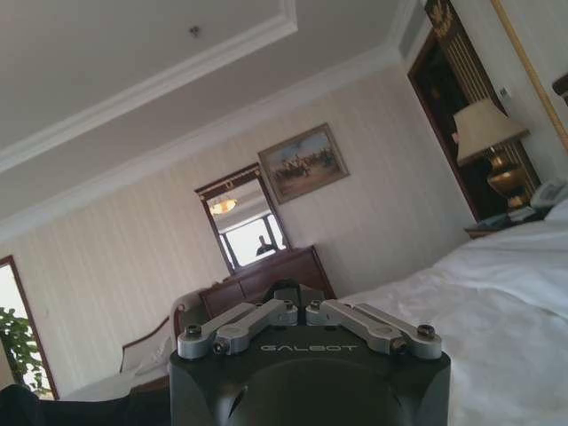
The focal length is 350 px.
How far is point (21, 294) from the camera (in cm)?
384.8
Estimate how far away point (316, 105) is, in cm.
363.2
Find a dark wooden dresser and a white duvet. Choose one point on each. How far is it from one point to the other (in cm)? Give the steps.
Dark wooden dresser: at (298, 264), depth ≈ 306.8 cm
White duvet: at (493, 297), depth ≈ 83.9 cm
Gap in the image plane ≈ 42.3 cm
Depth gap = 306.8 - 83.9 = 222.9 cm
Total distance = √(gap in the image plane² + depth gap²) = √(42.3² + 222.9²) = 226.9 cm
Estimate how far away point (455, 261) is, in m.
1.302
